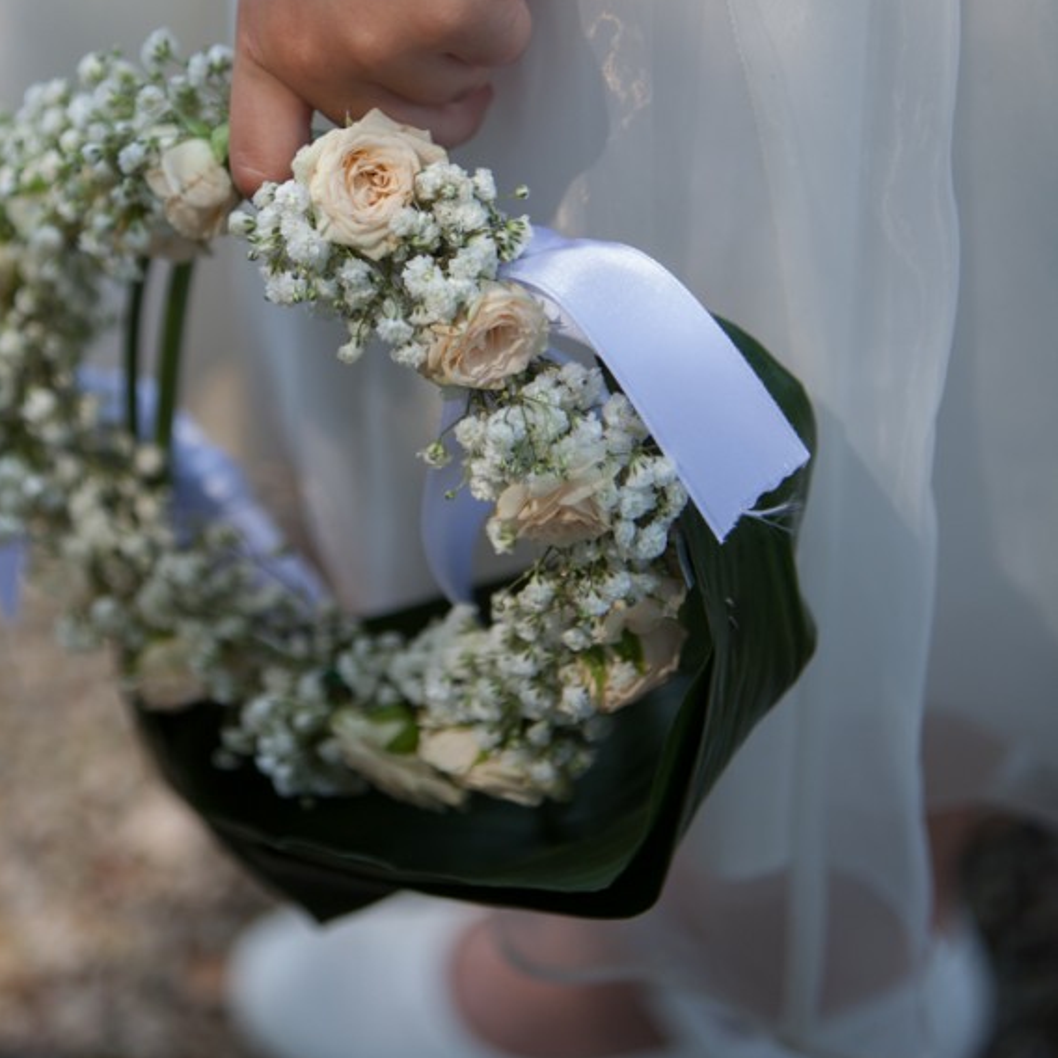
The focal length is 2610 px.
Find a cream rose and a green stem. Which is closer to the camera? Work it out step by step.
Cream rose: pixel (364, 179), depth ≈ 46.9 cm
Green stem: pixel (172, 351), depth ≈ 56.5 cm
Depths: 46.9 < 56.5
Answer: cream rose
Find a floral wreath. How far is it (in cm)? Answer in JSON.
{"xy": [248, 596], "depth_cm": 55.9}
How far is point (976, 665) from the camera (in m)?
0.581
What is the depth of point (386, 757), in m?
0.524
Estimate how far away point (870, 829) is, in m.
0.580
